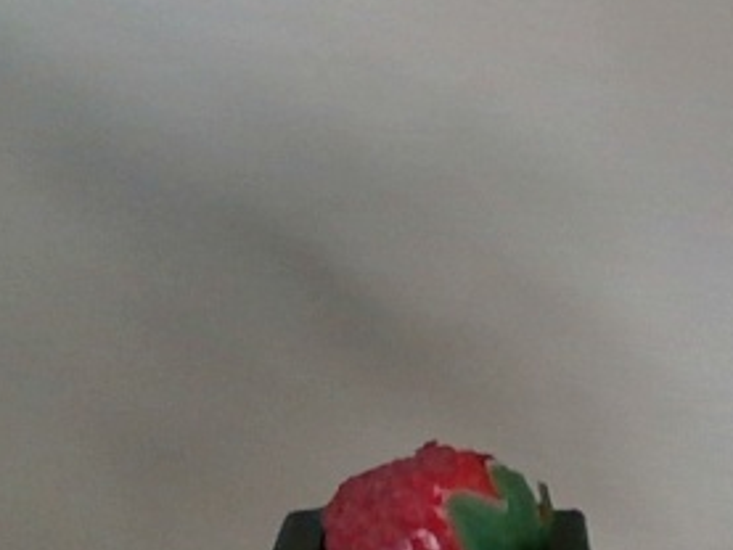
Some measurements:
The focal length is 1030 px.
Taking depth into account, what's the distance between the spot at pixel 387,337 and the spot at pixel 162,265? Straight line: 6.6 centimetres.
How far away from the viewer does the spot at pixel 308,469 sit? It's about 28.1 centimetres away.
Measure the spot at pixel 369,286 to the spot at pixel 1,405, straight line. I get 10.8 centimetres.
